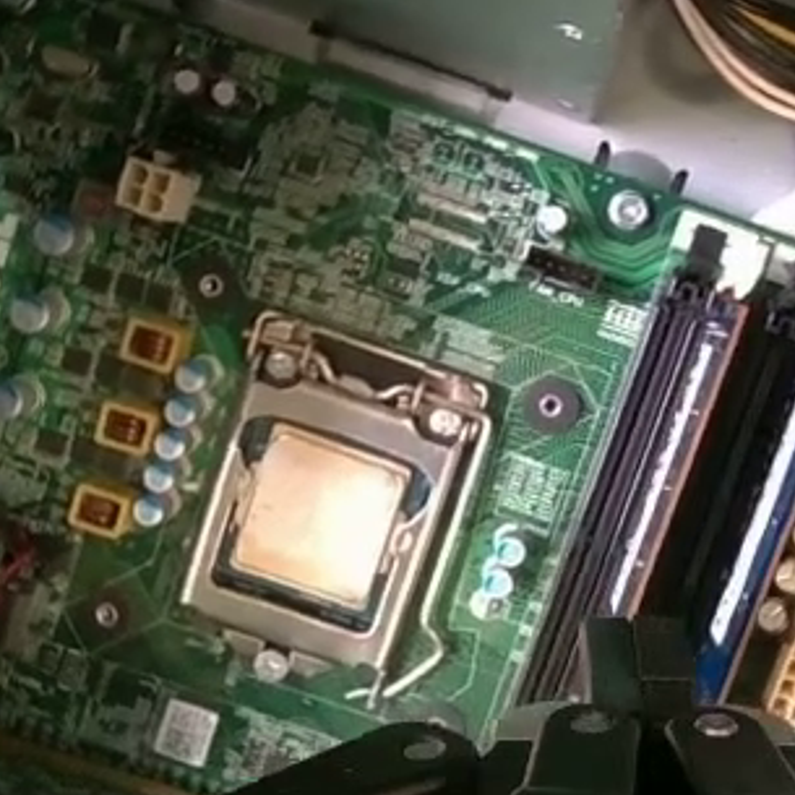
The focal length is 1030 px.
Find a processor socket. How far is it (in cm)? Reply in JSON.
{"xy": [345, 483], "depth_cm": 21.4}
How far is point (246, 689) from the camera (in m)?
0.22
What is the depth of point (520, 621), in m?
0.22
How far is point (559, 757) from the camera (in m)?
0.11
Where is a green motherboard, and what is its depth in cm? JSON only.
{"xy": [84, 215], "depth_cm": 20.9}
